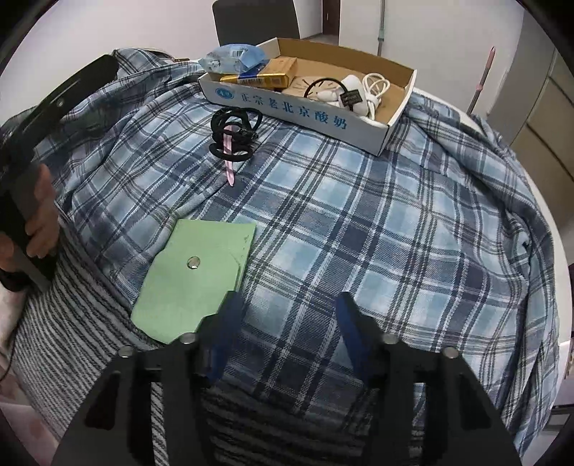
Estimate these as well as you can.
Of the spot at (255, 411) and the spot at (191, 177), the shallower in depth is the spot at (255, 411).
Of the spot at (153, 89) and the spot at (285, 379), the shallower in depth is the spot at (285, 379).
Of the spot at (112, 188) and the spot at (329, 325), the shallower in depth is the spot at (329, 325).
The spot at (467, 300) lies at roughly 12cm from the camera.
